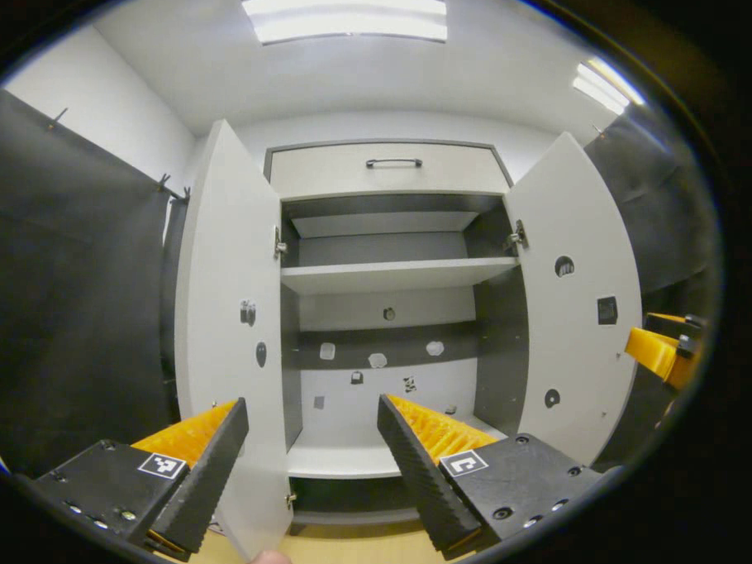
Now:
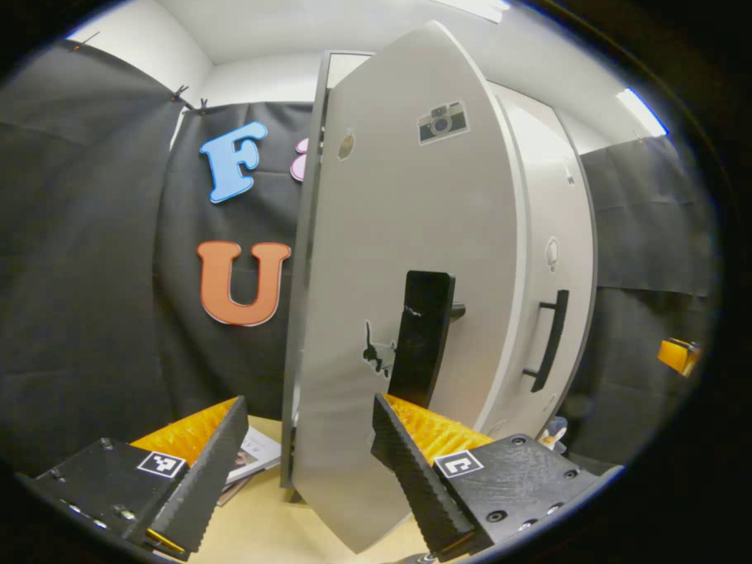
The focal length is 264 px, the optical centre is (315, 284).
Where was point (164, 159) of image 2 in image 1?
[159, 253]
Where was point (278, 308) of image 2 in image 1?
hidden
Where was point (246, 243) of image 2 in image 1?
hidden
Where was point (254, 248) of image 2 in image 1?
hidden
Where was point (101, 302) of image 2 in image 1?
[117, 380]
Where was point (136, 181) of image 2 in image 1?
[138, 273]
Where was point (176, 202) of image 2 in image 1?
[176, 290]
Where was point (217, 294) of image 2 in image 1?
hidden
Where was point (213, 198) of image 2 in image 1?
hidden
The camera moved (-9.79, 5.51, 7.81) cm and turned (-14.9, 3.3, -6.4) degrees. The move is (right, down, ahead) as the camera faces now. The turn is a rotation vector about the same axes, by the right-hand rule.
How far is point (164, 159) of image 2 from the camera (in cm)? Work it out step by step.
In image 1: (159, 253)
Lens distortion: too large to triangulate
Estimated depth ≈ 74.8 cm
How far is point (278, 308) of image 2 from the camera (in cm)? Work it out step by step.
In image 1: hidden, so can't triangulate
Estimated depth ≈ 89.2 cm
